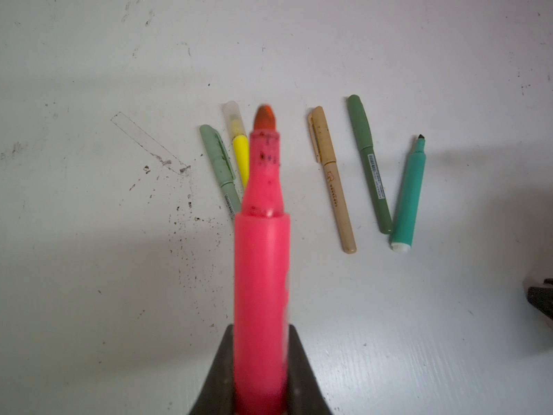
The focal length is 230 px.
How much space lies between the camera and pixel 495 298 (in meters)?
0.226

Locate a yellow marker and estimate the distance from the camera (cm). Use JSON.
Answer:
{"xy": [241, 154], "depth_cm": 20.8}

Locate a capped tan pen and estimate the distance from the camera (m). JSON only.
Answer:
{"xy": [332, 179], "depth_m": 0.218}

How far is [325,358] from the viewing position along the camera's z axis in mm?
185

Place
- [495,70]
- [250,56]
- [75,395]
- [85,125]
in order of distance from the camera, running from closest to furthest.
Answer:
[75,395] < [85,125] < [250,56] < [495,70]

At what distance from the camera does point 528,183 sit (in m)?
0.270

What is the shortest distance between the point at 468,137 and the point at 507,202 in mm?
75

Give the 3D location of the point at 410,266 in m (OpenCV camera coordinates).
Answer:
(0.120, 0.050, 0.219)

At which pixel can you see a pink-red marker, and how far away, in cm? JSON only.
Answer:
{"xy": [262, 251], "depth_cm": 6.0}

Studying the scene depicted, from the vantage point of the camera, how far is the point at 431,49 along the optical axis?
0.989 feet

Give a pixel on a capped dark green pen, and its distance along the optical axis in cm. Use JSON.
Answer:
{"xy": [368, 162], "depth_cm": 23.0}

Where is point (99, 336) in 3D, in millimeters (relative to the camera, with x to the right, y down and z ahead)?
(-129, 88, 160)

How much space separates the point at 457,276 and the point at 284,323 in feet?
0.757

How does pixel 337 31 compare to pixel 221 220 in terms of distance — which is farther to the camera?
pixel 337 31

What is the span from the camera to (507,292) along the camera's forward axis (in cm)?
23.0

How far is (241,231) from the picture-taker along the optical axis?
0.061 meters

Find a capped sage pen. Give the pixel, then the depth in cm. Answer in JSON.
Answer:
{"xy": [218, 157], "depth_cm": 20.1}

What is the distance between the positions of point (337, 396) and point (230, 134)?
222mm

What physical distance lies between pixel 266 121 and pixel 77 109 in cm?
23.4

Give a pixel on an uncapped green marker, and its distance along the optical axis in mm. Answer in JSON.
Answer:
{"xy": [409, 194], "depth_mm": 229}

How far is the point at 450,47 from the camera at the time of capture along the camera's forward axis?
308 mm

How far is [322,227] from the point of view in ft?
0.700
